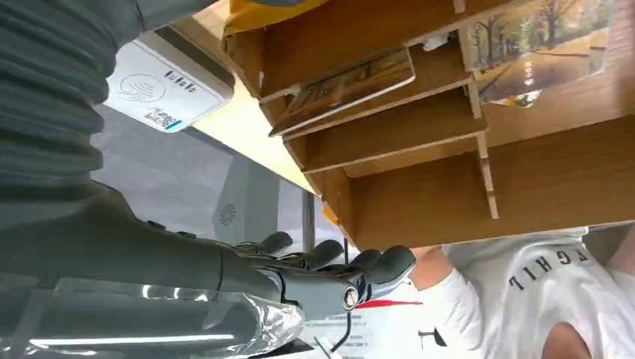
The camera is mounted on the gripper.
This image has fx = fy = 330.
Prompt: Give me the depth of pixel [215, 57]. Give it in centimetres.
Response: 23.7

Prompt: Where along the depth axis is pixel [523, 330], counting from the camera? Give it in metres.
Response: 0.671

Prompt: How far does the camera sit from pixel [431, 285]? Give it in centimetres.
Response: 66.3

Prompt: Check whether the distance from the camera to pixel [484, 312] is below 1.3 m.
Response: Yes.

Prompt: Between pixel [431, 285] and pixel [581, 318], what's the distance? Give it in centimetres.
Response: 32.4

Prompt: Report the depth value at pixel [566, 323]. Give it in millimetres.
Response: 668

